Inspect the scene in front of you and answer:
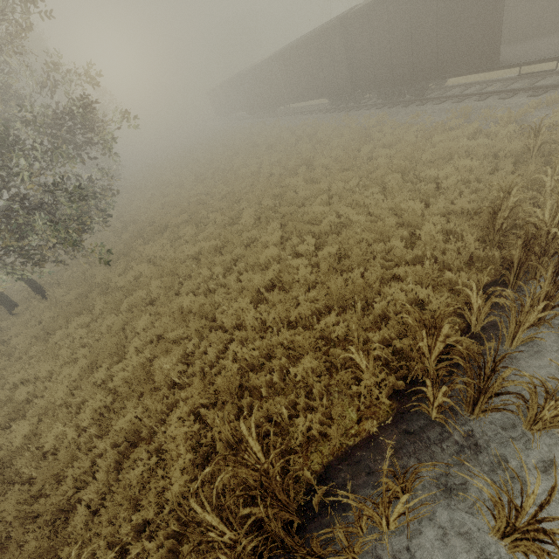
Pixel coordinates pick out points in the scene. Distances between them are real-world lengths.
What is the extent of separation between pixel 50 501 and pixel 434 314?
7703mm

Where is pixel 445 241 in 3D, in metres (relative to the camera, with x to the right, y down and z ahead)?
(4.14, -0.95, 6.96)

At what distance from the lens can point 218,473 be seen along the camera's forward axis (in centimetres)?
470

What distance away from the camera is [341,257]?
8.09m

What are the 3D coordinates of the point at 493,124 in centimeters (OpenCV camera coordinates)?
(791, -572, 1030)

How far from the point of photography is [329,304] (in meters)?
6.59

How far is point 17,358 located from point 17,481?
5425 millimetres

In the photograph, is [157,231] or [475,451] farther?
[157,231]

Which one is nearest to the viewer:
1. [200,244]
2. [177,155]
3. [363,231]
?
[363,231]

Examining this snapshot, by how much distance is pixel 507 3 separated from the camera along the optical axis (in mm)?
11727

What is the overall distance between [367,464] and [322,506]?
85 cm

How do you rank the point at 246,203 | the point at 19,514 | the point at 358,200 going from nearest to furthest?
the point at 19,514
the point at 358,200
the point at 246,203

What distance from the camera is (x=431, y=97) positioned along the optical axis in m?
14.0

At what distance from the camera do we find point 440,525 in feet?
11.3

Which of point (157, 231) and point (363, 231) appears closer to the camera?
point (363, 231)

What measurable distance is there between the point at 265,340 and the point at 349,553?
367 centimetres

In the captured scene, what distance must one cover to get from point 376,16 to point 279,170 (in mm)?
8337

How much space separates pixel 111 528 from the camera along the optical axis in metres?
4.20

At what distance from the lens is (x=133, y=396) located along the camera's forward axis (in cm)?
650

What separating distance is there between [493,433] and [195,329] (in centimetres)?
643

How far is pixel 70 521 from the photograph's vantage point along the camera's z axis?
4590mm

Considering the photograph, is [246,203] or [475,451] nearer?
[475,451]
